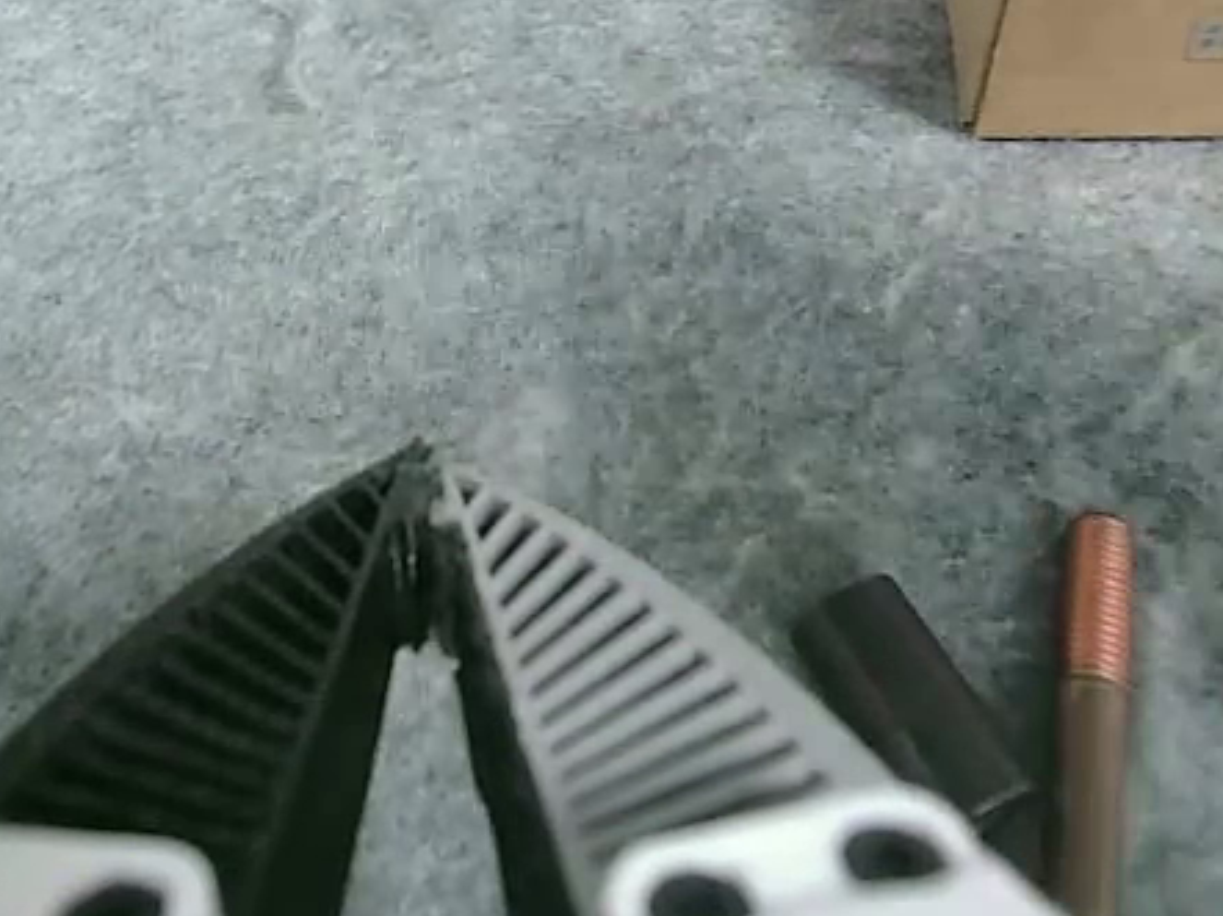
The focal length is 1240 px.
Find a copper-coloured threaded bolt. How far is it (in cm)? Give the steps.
Position in the image: (1099, 546)
Edges: (1096, 675), (1101, 515)
Size in the image = sqrt((1101 - 1096)^2 + (675 - 515)^2) = 160 px
Real size: about 2.4 cm
Distance from the camera = focal length * real size / size in the image = 1240 * 2.4 / 160 = 18.6 cm
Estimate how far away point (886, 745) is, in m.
0.167
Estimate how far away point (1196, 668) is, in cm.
17.8
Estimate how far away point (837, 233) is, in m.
0.234
